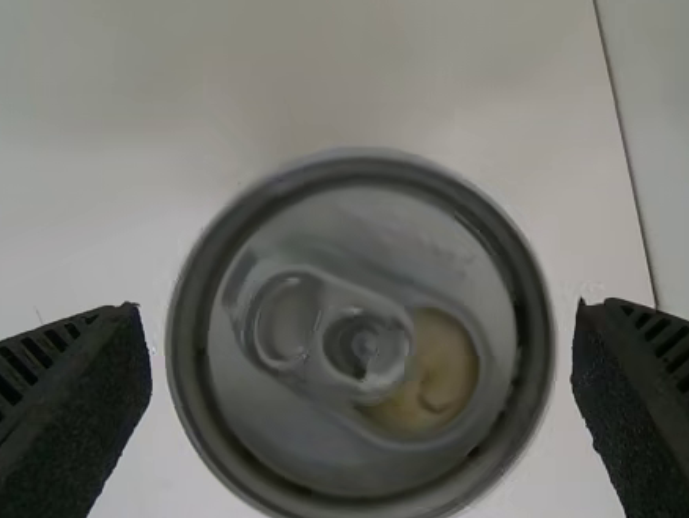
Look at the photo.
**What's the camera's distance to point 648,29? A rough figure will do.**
20 centimetres from the camera.

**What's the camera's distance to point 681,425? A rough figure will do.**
7 centimetres from the camera.

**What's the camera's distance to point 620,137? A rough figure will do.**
22 centimetres from the camera.

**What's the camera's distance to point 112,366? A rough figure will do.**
10 centimetres from the camera.

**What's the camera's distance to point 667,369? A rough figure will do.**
9 centimetres from the camera.

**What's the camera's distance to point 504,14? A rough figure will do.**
22 centimetres from the camera.

